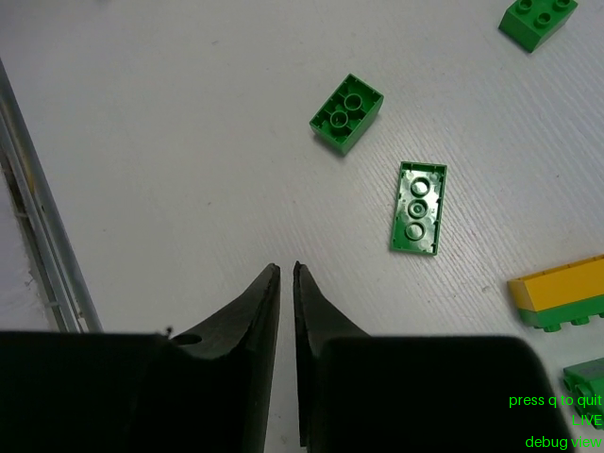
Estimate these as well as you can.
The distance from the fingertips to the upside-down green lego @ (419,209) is 15.1 cm.
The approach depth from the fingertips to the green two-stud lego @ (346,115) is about 15.4 cm.
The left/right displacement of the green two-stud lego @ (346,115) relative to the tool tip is 3.8 cm right.
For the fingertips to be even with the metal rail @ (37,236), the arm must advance 12.9 cm.
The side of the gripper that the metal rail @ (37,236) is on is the left.
